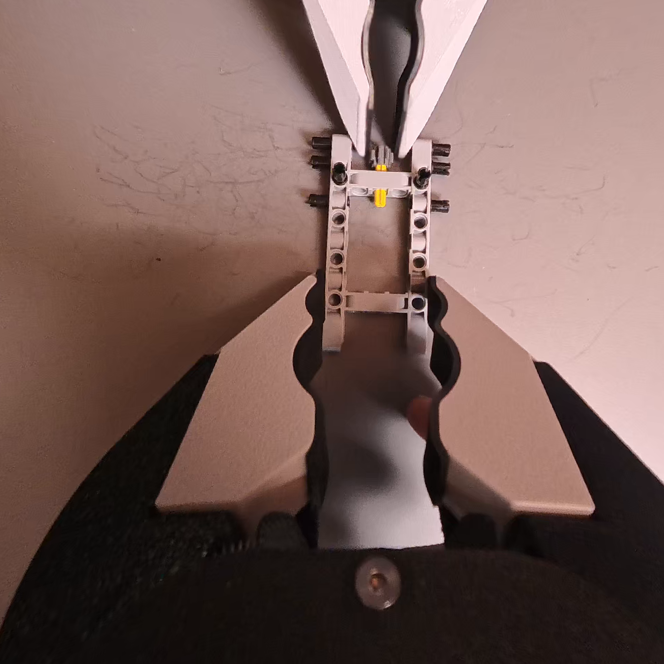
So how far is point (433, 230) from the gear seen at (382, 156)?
0.036 metres

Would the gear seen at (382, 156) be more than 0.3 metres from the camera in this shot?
no

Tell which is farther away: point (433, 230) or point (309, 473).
point (433, 230)

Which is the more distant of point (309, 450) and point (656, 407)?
point (656, 407)

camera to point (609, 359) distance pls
0.144 metres

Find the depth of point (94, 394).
0.163 metres

